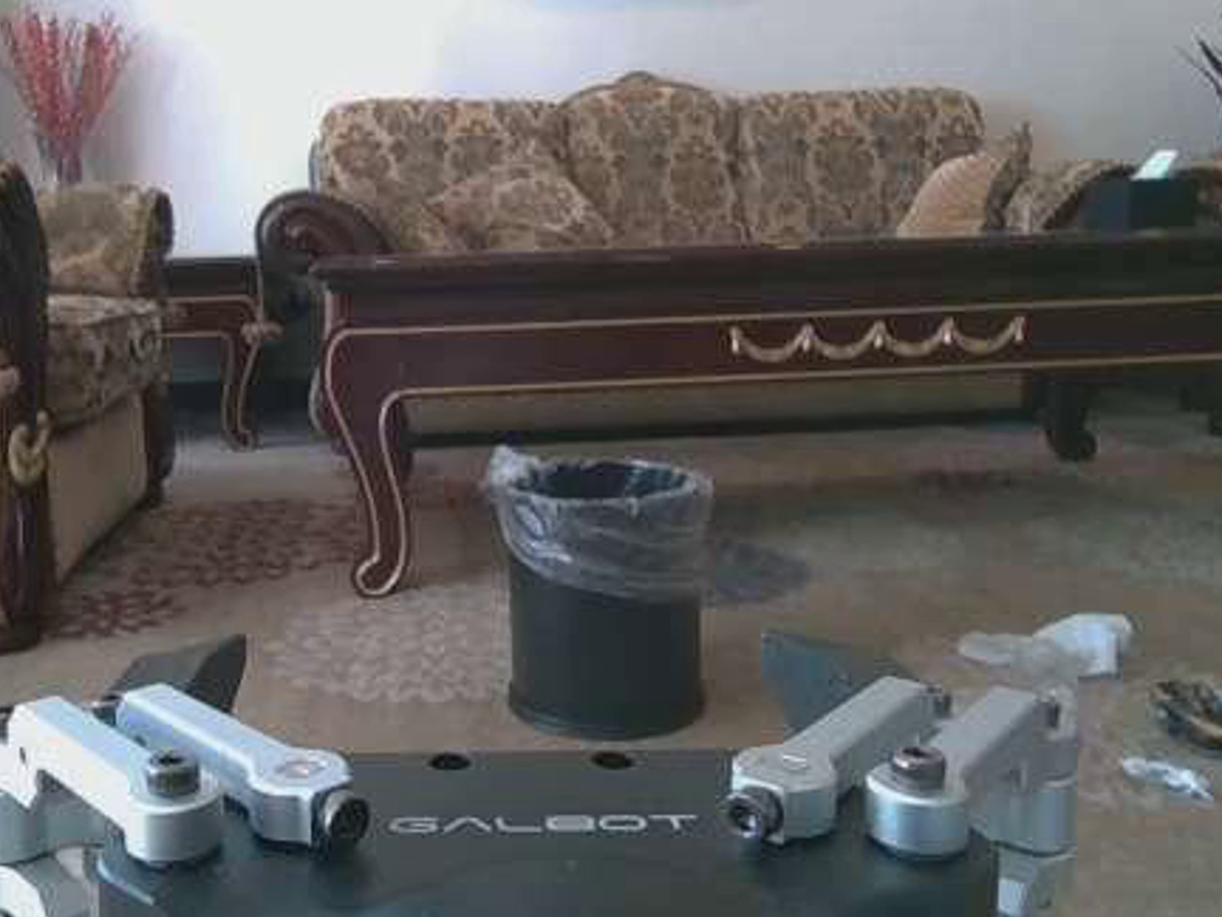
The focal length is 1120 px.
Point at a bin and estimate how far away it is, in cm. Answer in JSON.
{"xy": [606, 592], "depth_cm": 116.5}
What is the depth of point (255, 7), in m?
3.572
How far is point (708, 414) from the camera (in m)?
2.848
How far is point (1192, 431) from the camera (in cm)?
273.1
